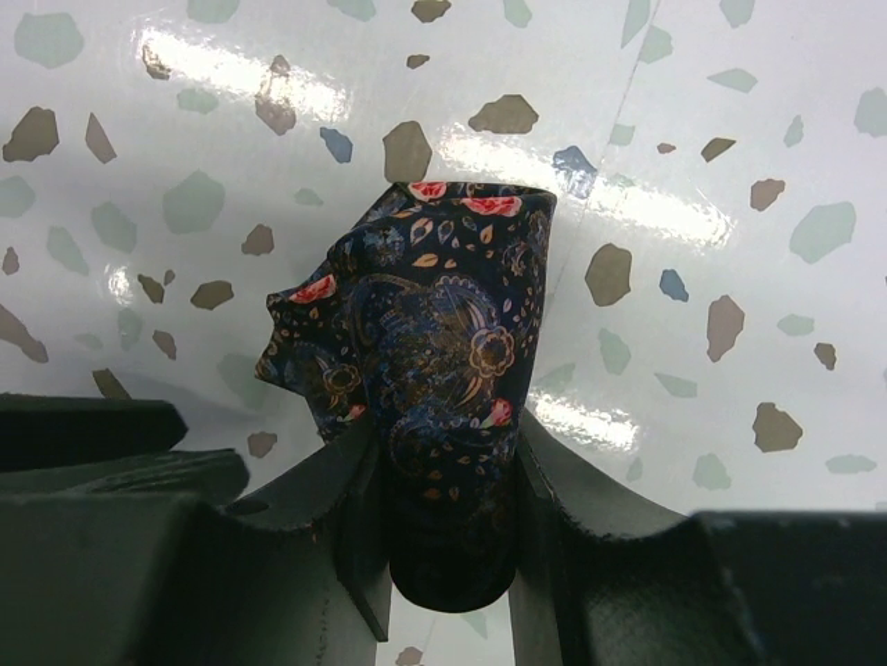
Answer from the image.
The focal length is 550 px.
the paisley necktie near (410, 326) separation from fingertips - 62 millimeters
